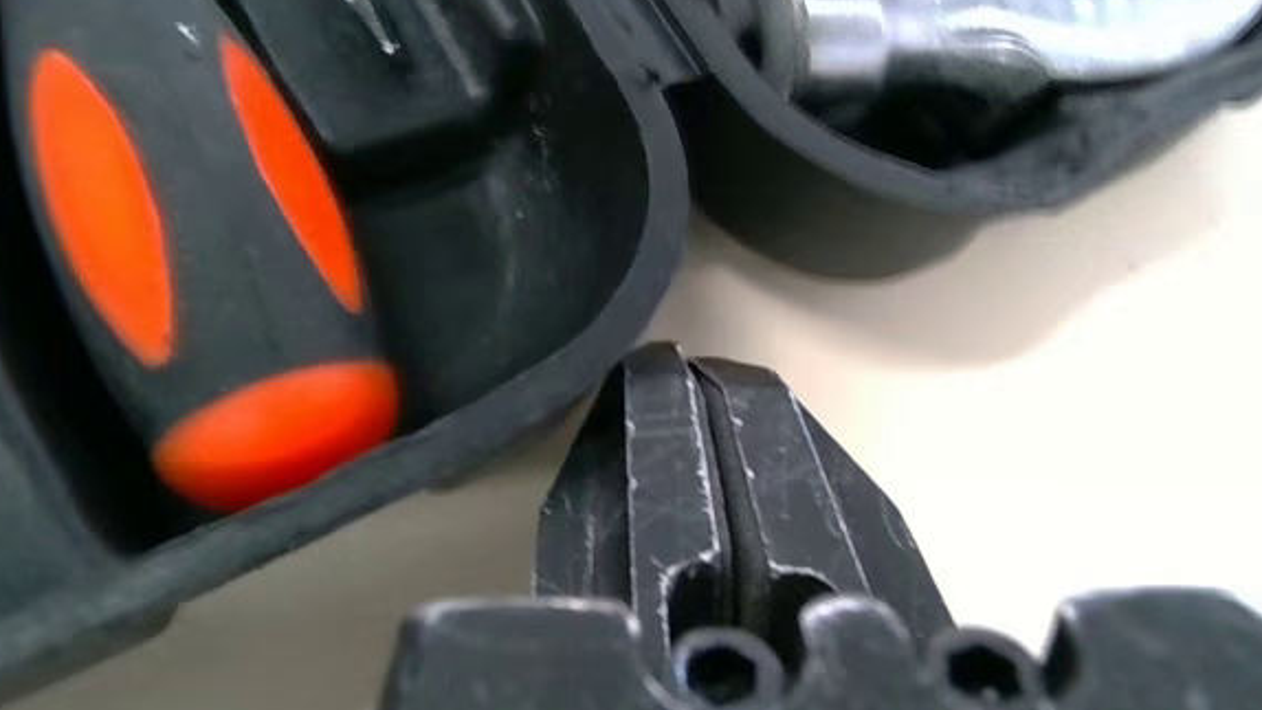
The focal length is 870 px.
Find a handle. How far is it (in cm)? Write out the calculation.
Location: (187, 212)
Endpoints: (31, 198), (278, 93)
Span in pixels = √((278 − 31)² + (198 − 93)²) = 268 px
True span ≈ 2.5 cm
Depth = focal length × true span / span in pixels = 870 × 2.5 / 268 = 8.1 cm
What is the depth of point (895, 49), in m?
0.112
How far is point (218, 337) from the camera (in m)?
0.073
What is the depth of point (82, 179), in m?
0.077
